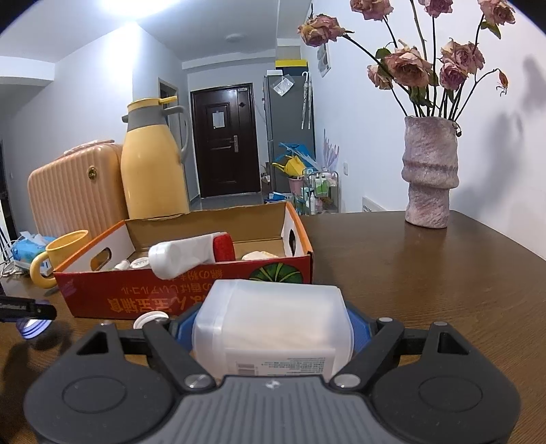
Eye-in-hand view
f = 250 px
Which is at a greater distance from the camera, the surface at (176, 292) or the white plastic jug at pixel (273, 317)? Answer: The surface at (176, 292).
Verify: the surface at (396, 192) has smaller depth from the camera than the lint brush at pixel (194, 254). True or false? Answer: False.
What's the depth of the surface at (232, 180) in this frame in centimeters? Round it. Don't use digits. Answer: Four hundred fifty-eight centimetres.
What's the distance from my viewpoint to the surface at (246, 181) in centimeters? Round it. Don't use digits. Answer: Four hundred fifty-nine centimetres.
